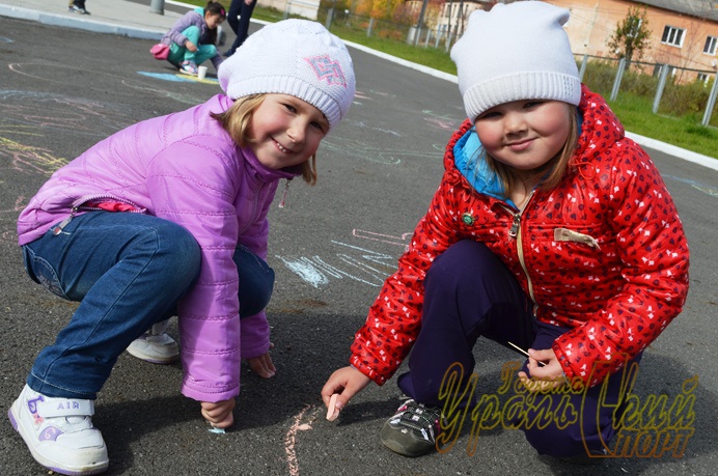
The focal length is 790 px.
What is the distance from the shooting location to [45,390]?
176 centimetres

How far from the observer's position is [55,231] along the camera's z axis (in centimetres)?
195

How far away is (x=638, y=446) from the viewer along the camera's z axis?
7.57 ft

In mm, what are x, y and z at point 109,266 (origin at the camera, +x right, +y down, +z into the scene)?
(-596, 67, 1875)

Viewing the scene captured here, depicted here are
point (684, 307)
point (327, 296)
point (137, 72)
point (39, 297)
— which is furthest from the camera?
point (137, 72)

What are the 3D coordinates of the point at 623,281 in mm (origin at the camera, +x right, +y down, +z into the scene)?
(697, 115, 2092)

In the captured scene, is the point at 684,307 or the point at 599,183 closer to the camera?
the point at 599,183

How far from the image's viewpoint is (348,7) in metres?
65.4

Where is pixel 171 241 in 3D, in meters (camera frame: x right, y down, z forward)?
(-0.43, 0.01, 1.79)

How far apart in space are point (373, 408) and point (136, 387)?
2.21ft

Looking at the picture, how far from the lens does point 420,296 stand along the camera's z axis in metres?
2.21

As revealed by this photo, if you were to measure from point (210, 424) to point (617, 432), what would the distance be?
1.10m

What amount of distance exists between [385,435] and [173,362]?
2.20 feet

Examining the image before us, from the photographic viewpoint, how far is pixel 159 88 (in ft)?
24.7

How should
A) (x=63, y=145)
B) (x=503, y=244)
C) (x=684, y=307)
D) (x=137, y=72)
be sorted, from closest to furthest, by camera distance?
1. (x=503, y=244)
2. (x=684, y=307)
3. (x=63, y=145)
4. (x=137, y=72)

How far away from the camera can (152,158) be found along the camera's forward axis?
6.46ft

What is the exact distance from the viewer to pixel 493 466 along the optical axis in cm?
210

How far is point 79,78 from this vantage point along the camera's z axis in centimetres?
691

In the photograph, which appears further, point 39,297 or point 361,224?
point 361,224

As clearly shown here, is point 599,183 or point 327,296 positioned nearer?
point 599,183

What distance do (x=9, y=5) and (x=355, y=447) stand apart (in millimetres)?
10732

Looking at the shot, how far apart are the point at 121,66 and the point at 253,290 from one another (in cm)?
689

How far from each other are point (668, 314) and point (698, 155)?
9.84m
